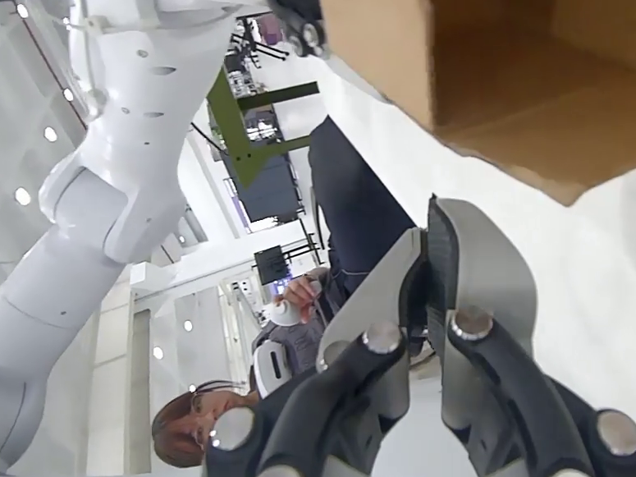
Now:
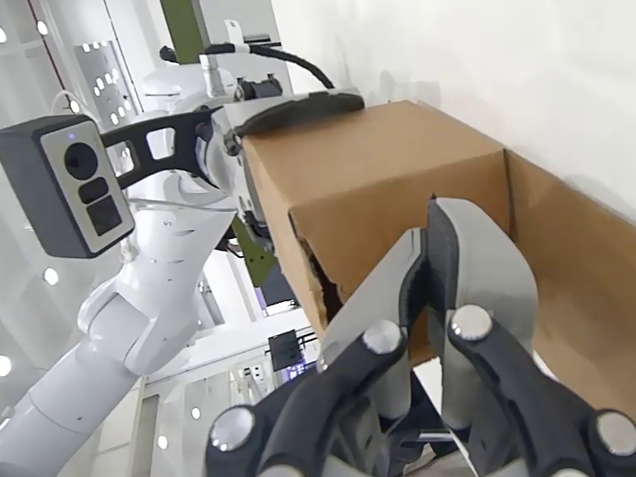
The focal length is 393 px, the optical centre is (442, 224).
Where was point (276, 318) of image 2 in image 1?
[261, 235]
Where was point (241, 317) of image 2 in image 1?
[224, 233]
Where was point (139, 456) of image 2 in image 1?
[137, 366]
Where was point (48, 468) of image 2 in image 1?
[37, 366]
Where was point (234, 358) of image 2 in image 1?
[221, 273]
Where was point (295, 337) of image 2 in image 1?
[281, 252]
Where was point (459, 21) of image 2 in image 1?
out of view
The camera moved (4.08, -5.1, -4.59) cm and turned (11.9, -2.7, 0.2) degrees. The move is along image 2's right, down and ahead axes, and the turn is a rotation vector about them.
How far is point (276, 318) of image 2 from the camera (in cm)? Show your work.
Match in image 1: (261, 235)
Lens distortion: small
Corrected for the turn = (261, 235) rotated by (-11.9, 2.7, -0.2) degrees = (279, 318)
Shift in x = 279 - 276 = 3 px, too small to triangulate
Depth by eye ≈ 636.3 cm
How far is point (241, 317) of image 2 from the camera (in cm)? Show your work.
Match in image 1: (224, 233)
Lens distortion: small
Corrected for the turn = (224, 233) rotated by (-11.9, 2.7, -0.2) degrees = (242, 316)
Shift in x = 242 - 241 = 1 px, too small to triangulate
Depth by eye ≈ 627.2 cm
